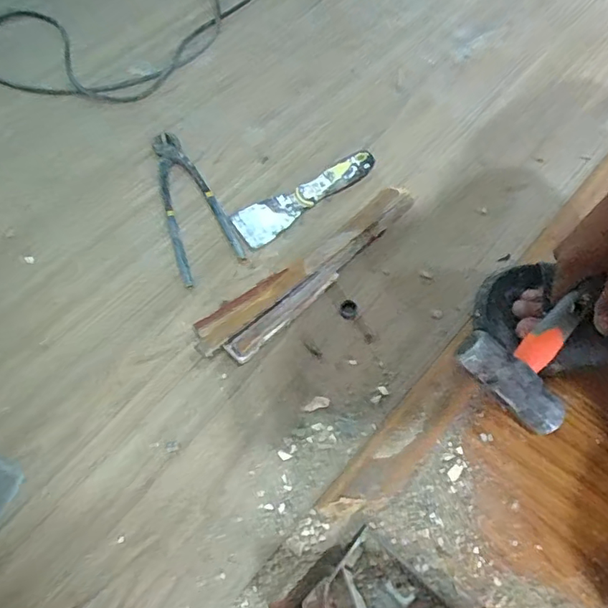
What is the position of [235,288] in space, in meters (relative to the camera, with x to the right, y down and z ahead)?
(-0.076, -0.017, 0.576)

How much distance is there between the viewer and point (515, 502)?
46.2cm

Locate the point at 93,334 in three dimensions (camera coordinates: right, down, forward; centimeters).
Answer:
(-22.6, 3.3, 55.6)

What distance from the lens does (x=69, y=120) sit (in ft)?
2.286

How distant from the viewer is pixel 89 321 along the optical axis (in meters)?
0.566

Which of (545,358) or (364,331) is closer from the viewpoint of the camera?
(545,358)

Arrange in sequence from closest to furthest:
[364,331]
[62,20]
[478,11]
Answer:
[364,331], [478,11], [62,20]

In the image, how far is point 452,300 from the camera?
569 mm

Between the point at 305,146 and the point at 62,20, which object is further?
the point at 62,20

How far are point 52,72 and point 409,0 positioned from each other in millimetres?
562

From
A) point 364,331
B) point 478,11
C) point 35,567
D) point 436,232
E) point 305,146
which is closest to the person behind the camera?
point 35,567

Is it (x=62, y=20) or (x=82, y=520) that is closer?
(x=82, y=520)

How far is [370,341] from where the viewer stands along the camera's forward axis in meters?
0.549

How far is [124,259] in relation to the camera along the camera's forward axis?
23.74 inches

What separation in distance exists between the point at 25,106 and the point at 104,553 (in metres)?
0.593

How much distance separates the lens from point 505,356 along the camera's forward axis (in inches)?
18.08

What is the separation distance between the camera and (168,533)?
462mm

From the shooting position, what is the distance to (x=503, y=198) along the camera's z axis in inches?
25.08

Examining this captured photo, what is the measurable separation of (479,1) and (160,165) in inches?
23.03

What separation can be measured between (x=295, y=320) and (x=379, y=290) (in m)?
0.100

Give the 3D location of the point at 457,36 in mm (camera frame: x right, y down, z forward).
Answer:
(233, -407, 786)

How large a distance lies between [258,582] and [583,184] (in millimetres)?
575

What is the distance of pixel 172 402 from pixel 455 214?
39.0 cm
